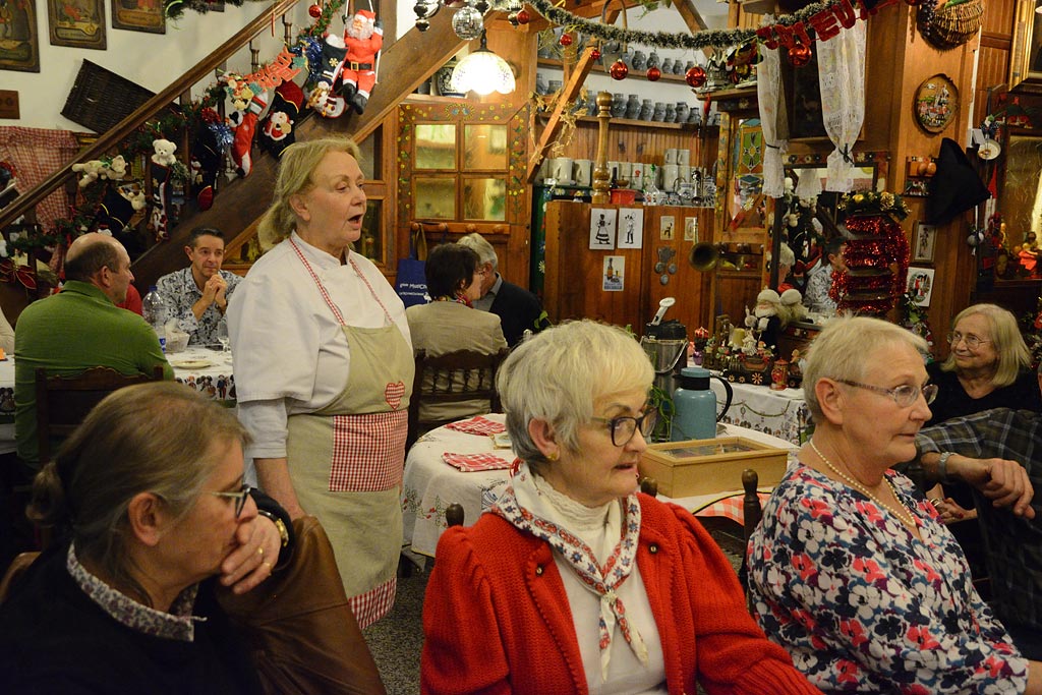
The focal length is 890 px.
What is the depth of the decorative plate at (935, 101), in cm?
533.2
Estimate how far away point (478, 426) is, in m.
3.37
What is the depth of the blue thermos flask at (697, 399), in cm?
301.6
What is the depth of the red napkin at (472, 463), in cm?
290.2
